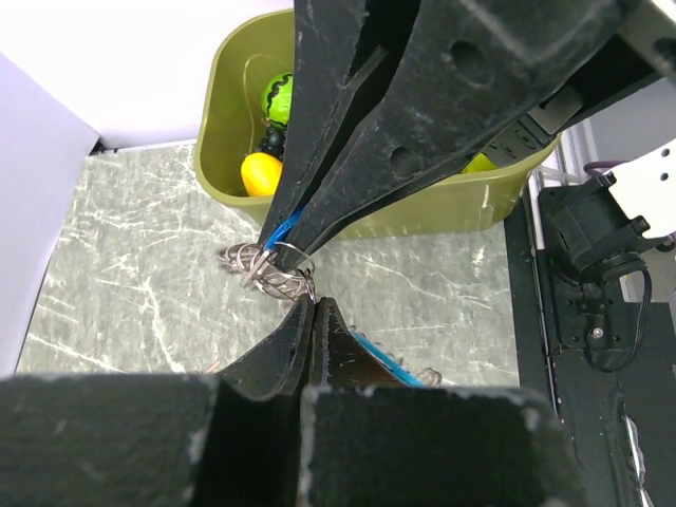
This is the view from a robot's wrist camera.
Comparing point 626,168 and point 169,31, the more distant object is point 169,31.
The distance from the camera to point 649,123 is 52.6 cm.
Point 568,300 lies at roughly 46.6 cm from the camera.
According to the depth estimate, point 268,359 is 8.8 cm from the camera.
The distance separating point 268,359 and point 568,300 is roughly 47.0 cm.
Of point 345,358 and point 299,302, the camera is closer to point 345,358.
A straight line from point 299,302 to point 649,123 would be 59.9 cm long.
